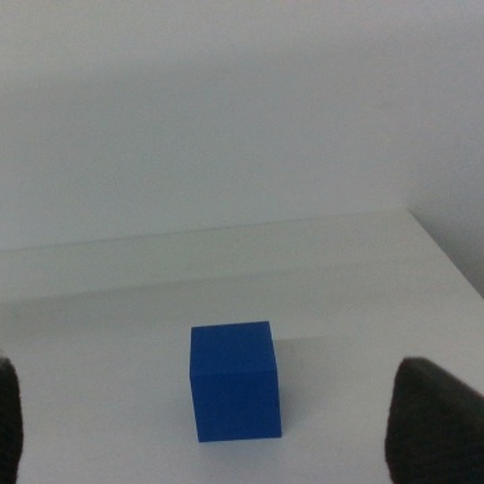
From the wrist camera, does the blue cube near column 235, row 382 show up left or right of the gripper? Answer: I'm going with right.
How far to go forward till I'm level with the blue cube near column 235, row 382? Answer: Estimated 19.2 cm.
